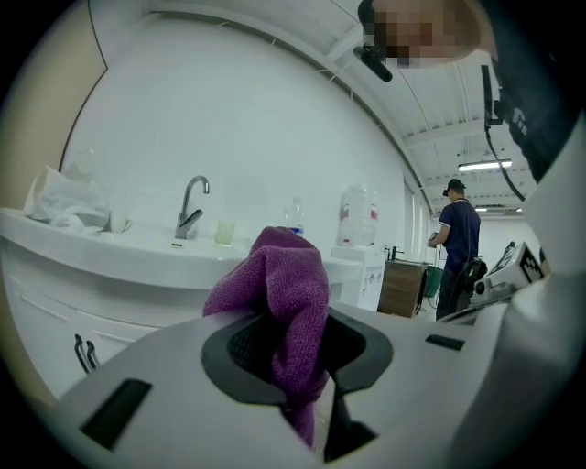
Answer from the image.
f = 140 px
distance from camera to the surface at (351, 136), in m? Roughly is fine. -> Approximately 1.19m.
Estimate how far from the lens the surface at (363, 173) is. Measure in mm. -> The depth is 1282mm.
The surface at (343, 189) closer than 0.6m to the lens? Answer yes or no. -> no
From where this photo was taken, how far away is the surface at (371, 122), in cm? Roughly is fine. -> It's roughly 151cm from the lens.
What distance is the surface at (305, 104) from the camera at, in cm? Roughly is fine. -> The depth is 89cm.
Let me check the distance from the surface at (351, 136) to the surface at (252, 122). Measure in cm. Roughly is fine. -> The distance is about 104cm.
